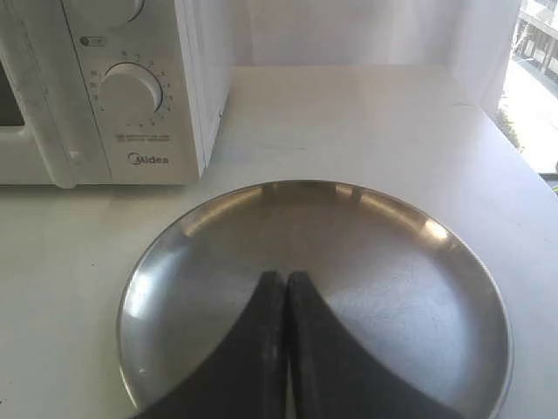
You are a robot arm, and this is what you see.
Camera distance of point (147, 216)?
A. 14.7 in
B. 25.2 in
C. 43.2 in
A
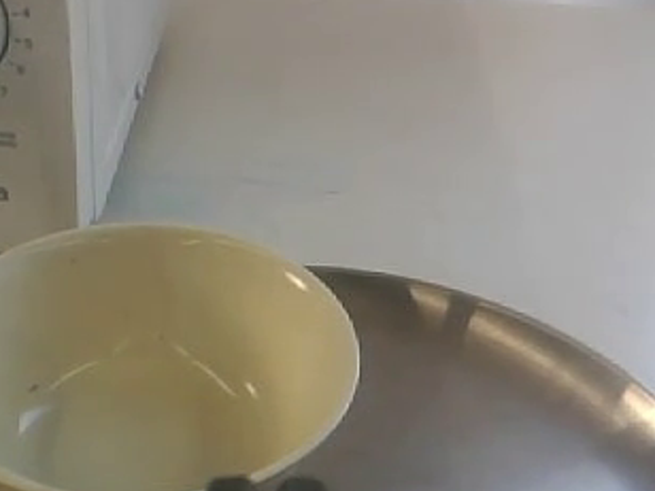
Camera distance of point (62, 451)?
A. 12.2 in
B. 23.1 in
A
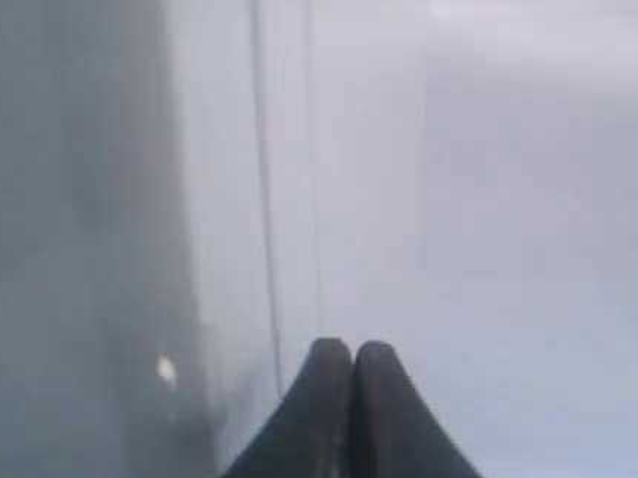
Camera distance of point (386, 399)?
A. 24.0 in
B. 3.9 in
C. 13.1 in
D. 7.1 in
B
